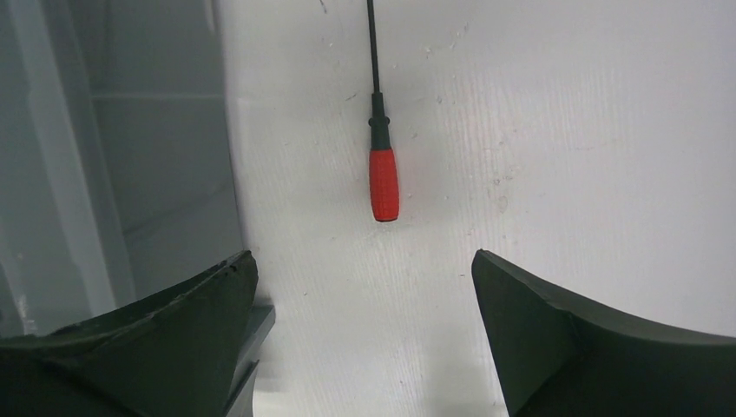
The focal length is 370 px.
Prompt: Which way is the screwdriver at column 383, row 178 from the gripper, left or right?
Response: right

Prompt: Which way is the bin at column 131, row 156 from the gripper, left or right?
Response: left

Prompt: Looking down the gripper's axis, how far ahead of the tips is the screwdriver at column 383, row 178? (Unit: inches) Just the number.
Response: 4.9

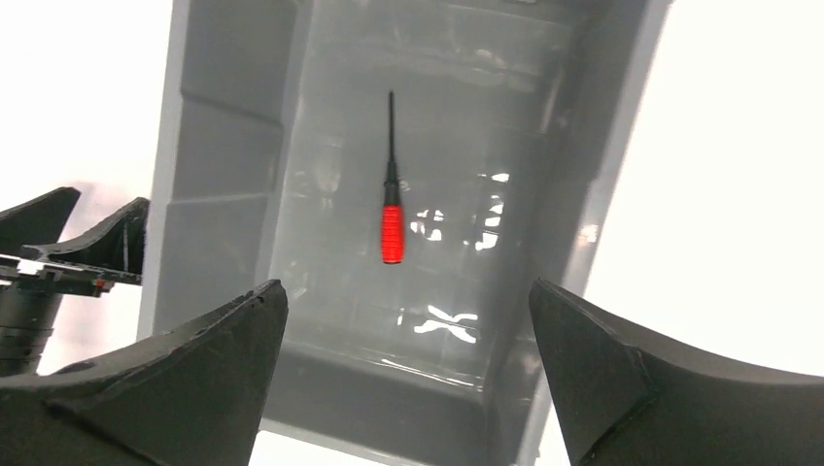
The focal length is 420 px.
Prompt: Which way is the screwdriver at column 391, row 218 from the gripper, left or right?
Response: left

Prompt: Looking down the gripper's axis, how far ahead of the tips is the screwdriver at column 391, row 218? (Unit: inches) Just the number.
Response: 7.5

